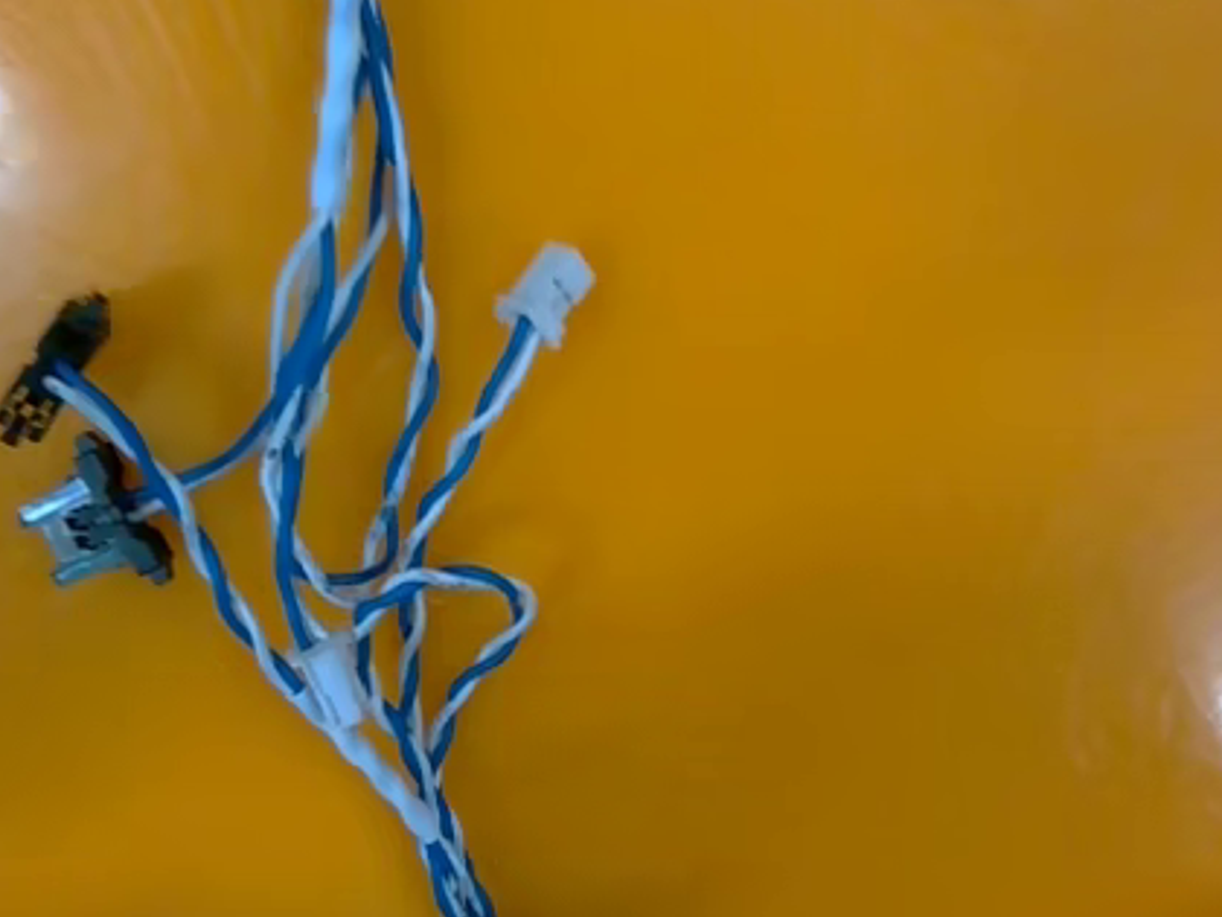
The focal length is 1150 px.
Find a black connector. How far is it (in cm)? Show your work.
Position in the image: (74, 333)
Edges: (6, 443), (101, 296)
Size in pixels = sqrt((101 - 6)^2 + (443 - 296)^2) = 175 px
True size ≈ 1.5 cm
Depth = focal length * true size / size in pixels = 1150 * 1.5 / 175 = 9.9 cm
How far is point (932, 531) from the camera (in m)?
0.118
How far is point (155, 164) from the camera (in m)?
0.101
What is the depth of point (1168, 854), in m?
0.134
